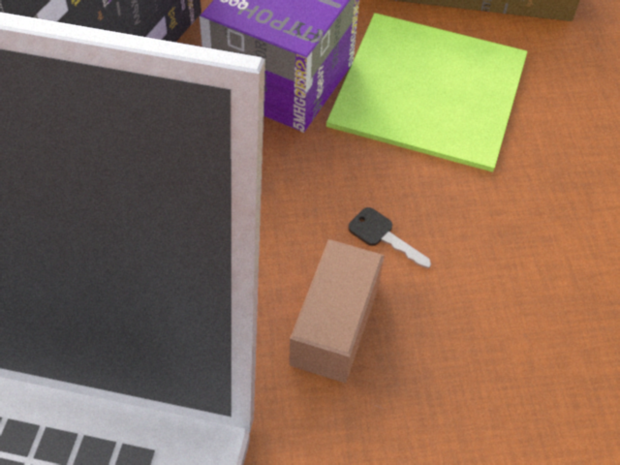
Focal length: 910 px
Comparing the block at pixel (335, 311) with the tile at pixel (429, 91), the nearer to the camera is the block.
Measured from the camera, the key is 51.5 centimeters away.
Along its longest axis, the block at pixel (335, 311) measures 6.8 centimeters.
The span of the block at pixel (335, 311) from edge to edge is 3.2 centimeters.
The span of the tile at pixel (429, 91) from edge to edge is 10.5 centimeters.
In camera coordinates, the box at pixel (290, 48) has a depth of 51.0 centimeters.
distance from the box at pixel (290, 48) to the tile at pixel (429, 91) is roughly 11.1 centimeters
